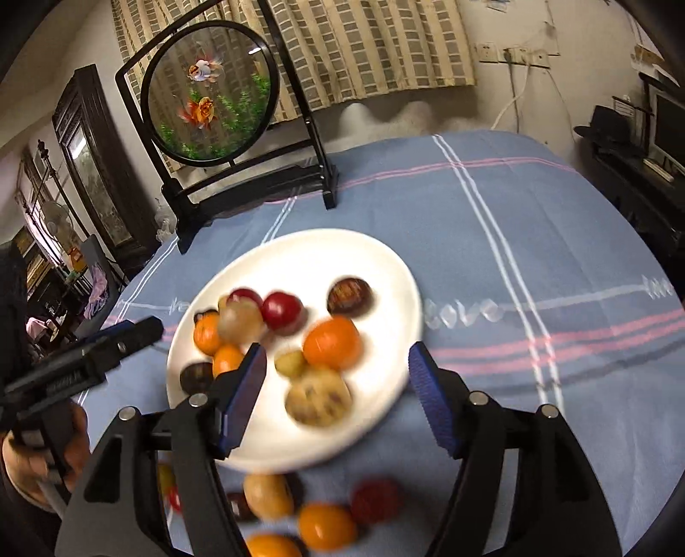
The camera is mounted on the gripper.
### Would getting the white oval plate @ (305,262) to the orange @ (332,345) involve moving it closer to the camera or farther from the camera?
(A) closer
(B) farther
A

### I need to know whether the orange @ (332,345) is narrow enough for fingers that open to 8.5 cm. Is it?
(A) No
(B) Yes
B

### If the white oval plate @ (305,262) marks the destination, how far should the red fruit @ (281,308) travel left/right, up/down and forward/back as the camera sees it?
(A) right by 1 cm; up by 5 cm; forward by 8 cm
(B) right by 1 cm; down by 5 cm; forward by 8 cm
A

### Is the red fruit @ (281,308) narrow enough for gripper fingers that max out at 5 cm?
(A) No
(B) Yes
B

